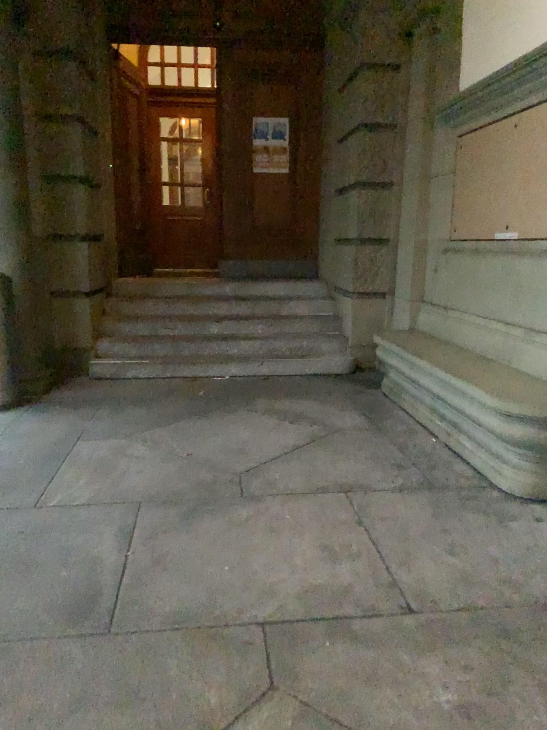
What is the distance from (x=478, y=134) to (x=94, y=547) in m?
3.64

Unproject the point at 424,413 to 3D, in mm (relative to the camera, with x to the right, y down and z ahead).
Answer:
(1046, 388, 4145)

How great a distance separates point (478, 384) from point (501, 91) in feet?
6.37

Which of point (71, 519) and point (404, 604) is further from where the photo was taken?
point (71, 519)

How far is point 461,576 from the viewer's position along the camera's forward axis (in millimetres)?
2236

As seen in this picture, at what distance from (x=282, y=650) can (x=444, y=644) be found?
501 mm

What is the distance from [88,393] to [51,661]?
320cm

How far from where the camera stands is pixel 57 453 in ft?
11.5

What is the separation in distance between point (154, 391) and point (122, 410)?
557 millimetres

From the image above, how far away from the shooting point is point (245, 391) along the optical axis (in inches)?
194

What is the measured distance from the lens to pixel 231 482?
3.10 meters

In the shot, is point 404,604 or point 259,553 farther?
point 259,553

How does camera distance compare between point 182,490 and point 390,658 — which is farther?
point 182,490

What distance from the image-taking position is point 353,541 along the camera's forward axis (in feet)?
8.14

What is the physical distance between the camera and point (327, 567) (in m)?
2.28

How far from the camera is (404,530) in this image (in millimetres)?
2588

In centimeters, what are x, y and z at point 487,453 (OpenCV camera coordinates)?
(114, 51, 320)

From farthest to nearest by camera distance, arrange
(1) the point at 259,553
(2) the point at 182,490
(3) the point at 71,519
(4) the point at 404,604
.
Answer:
(2) the point at 182,490, (3) the point at 71,519, (1) the point at 259,553, (4) the point at 404,604

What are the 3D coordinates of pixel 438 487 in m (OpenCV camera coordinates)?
(0.84, 0.66, 3.04)

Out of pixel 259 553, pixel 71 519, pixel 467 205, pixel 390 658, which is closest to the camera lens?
pixel 390 658

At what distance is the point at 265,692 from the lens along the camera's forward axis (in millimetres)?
1660

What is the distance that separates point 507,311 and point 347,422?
125cm

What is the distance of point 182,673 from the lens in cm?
173
